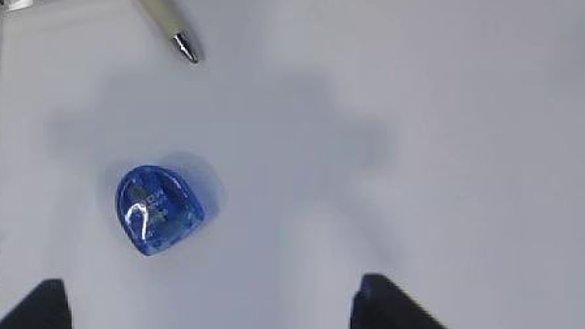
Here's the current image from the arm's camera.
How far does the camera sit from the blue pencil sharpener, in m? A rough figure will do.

Approx. 0.30 m

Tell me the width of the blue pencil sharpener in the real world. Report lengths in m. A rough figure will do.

Approx. 0.04 m

